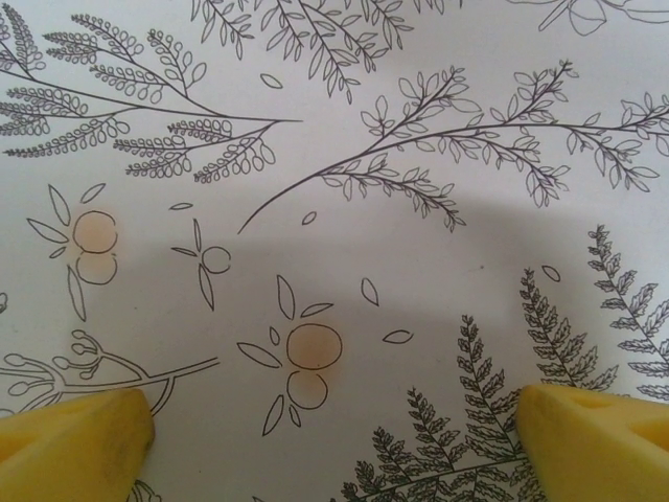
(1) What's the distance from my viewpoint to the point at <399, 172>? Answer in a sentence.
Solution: In camera coordinates, the point at <399, 172> has a depth of 9.6 centimetres.
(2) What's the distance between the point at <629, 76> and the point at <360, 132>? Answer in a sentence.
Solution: The vector from the point at <629, 76> to the point at <360, 132> has a length of 6.6 centimetres.
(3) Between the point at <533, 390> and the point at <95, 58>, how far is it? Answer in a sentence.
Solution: In the real scene, the point at <95, 58> and the point at <533, 390> are separated by 13.0 centimetres, point to point.
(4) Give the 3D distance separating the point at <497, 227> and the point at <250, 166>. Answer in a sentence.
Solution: The straight-line distance between the point at <497, 227> and the point at <250, 166> is 6.0 centimetres.
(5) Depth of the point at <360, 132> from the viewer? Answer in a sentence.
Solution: The distance from the camera to the point at <360, 132> is 9.6 centimetres.
